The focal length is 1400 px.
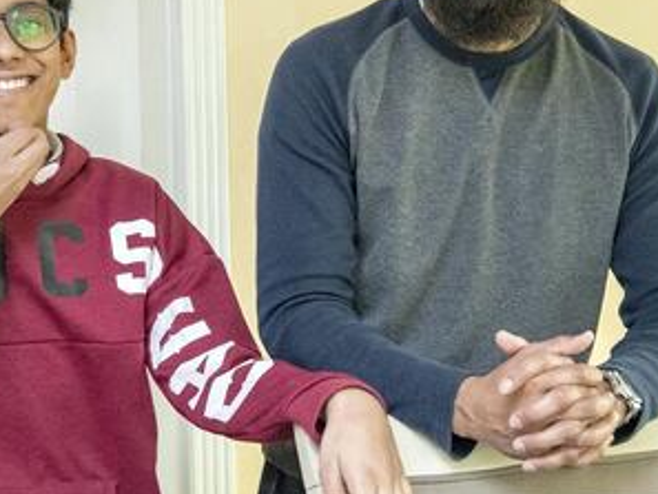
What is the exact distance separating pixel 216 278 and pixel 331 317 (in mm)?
196

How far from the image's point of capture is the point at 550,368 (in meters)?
1.20

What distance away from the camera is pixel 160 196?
5.31 feet

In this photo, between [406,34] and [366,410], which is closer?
[366,410]

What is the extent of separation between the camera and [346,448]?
1179mm

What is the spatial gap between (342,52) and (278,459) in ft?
1.53

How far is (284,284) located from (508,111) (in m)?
0.34

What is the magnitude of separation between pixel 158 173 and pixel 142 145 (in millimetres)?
74

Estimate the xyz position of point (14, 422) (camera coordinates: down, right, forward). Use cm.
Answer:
(18, -33, 148)

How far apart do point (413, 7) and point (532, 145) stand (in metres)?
0.22

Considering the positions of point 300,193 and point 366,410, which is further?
point 300,193

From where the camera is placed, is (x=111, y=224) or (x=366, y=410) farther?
(x=111, y=224)

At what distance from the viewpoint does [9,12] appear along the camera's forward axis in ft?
4.91

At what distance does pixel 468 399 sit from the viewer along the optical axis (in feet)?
4.09

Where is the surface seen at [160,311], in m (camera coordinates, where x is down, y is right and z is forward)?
(0.07, -0.18, 1.55)

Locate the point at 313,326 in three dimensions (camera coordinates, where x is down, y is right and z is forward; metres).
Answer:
(0.08, -0.02, 1.44)

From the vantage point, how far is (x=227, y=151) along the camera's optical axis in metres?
2.45

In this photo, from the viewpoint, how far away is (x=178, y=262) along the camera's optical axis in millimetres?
1580

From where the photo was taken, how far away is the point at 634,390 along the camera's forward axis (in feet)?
4.25

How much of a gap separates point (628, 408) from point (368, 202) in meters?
0.41

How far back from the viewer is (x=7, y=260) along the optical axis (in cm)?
151
